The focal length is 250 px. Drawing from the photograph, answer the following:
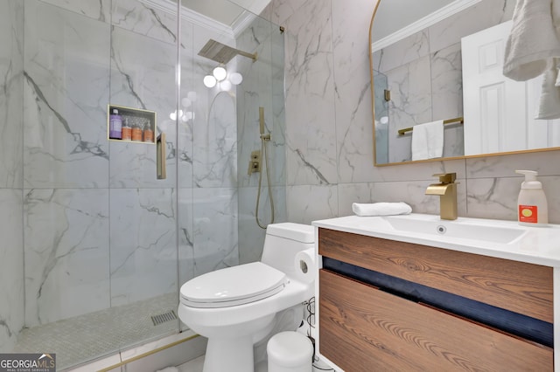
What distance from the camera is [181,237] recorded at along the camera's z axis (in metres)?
1.70

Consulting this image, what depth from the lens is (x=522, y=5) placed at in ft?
1.98

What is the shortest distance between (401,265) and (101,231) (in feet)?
5.69

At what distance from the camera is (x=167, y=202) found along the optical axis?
1.72 m

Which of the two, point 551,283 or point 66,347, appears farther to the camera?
point 66,347

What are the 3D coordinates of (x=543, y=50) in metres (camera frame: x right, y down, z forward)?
(0.57, -0.30, 0.55)

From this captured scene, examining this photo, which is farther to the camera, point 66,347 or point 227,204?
point 227,204

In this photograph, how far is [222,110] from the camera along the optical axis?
6.19 ft

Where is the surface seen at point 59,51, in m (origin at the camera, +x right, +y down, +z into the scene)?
(-1.30, -0.79, 1.49)

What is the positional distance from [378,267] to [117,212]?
1639 mm

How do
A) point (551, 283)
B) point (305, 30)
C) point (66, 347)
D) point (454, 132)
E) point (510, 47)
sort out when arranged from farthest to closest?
point (305, 30), point (66, 347), point (454, 132), point (510, 47), point (551, 283)

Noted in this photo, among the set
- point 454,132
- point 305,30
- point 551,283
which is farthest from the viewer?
point 305,30

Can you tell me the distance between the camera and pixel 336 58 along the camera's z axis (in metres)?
1.44

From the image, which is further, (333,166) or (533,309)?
(333,166)

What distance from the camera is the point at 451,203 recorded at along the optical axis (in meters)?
0.91

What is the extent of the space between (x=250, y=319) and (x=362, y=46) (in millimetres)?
1406

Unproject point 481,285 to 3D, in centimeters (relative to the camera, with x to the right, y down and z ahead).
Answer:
(42, 21, 53)

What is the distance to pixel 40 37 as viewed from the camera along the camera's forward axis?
1444 millimetres

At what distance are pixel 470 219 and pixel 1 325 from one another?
6.68 feet

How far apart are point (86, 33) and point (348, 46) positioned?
160 cm

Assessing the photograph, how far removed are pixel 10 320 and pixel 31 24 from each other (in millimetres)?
1593

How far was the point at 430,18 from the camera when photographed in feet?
3.51

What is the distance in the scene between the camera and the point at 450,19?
1005mm
